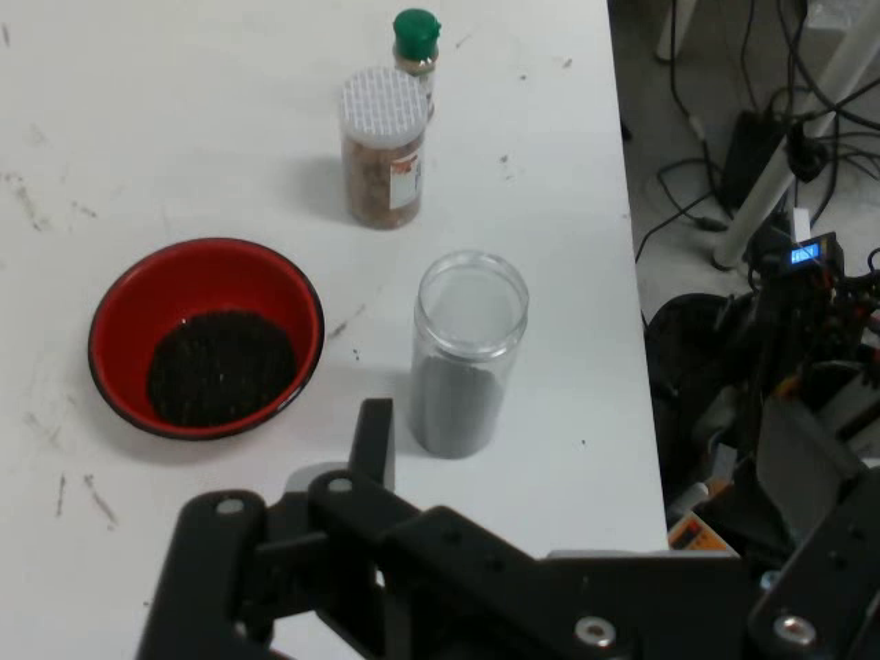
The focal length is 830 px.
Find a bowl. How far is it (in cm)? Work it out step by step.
Location: (208, 268)
Opposite edges: (90, 338), (323, 338)
Size in pixels = 323 - 90 = 233 px
True size ~ 15.7 cm
Depth = focal length * true size / size in pixels = 830 * 15.7 / 233 = 55.9 cm
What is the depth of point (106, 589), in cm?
54.4
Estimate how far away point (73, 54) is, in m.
0.76
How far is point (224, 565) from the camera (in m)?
0.11
